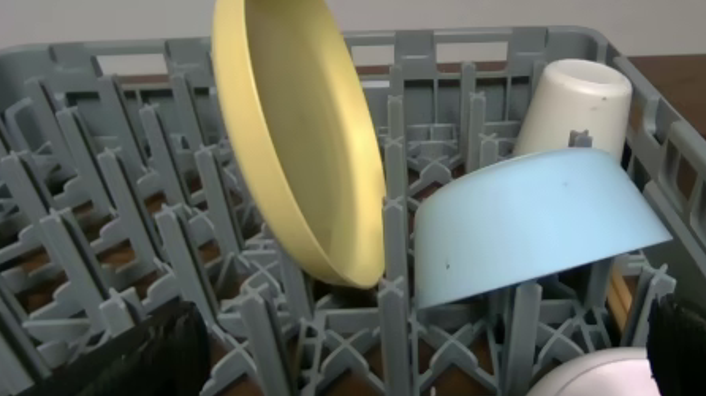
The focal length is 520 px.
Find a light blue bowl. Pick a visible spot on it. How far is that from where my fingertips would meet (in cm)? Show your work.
Where the fingertips would meet: pixel (416, 325), depth: about 9.5 cm
Light blue bowl: pixel (548, 213), depth: about 19.1 cm
Ahead = object depth - fingertip depth = 19.1 - 9.5 = 9.6 cm
Right of the fingertips: about 4.8 cm
Down from the fingertips: about -0.8 cm
Straight-line distance = sqrt(ahead^2 + right^2 + down^2) = sqrt(9.6^2 + 4.8^2 + (-0.8)^2) = 10.8 cm
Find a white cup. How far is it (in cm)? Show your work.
Location: (583, 92)
Opposite edges: (531, 104), (628, 118)
Apparent size = sqrt((628 - 531)^2 + (118 - 104)^2) = 98 px
Actual size: about 6.0 cm
Depth = focal length * actual size / apparent size = 520 * 6.0 / 98 = 31.8 cm
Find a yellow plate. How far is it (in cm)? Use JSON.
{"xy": [290, 92], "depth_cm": 29.2}
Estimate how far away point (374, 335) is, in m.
0.269
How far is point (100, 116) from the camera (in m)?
0.412
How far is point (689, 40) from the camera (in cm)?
61.9
